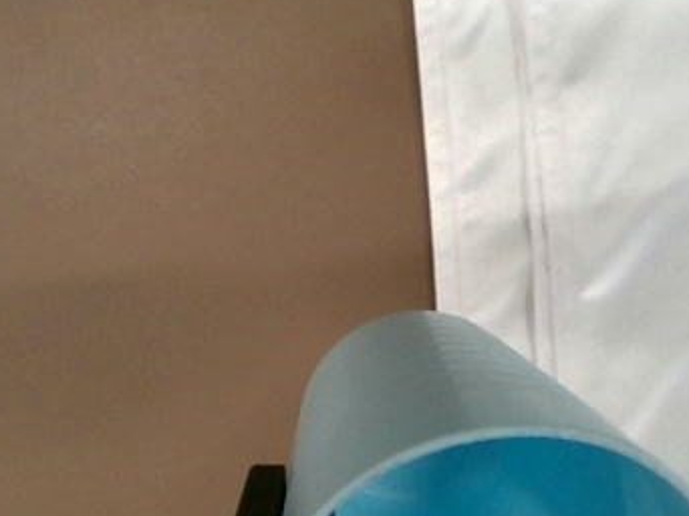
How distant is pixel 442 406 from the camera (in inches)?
5.20

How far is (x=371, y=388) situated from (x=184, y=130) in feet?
0.668

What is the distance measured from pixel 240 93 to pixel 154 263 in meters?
0.083

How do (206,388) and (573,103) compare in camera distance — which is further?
(206,388)

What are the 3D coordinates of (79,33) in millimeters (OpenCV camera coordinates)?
(-110, -93, 320)

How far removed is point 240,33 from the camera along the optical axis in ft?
1.046

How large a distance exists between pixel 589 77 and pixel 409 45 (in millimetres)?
74

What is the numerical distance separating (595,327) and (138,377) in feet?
0.669

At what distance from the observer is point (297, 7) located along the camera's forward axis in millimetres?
316

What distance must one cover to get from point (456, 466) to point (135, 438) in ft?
0.648

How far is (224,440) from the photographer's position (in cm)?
35.9

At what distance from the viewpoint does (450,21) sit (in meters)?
0.313

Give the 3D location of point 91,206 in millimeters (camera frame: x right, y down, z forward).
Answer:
(-109, -22, 336)

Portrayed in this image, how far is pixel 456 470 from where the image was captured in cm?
20.9

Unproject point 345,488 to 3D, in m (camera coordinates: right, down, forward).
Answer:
(0.000, 0.036, 0.122)

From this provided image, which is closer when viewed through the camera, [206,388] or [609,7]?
[609,7]

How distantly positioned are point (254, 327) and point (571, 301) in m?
0.138

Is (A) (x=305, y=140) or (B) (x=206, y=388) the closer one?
(A) (x=305, y=140)

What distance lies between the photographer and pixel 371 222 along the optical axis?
0.335 meters

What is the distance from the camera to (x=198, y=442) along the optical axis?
359mm

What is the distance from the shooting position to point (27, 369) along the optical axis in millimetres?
353
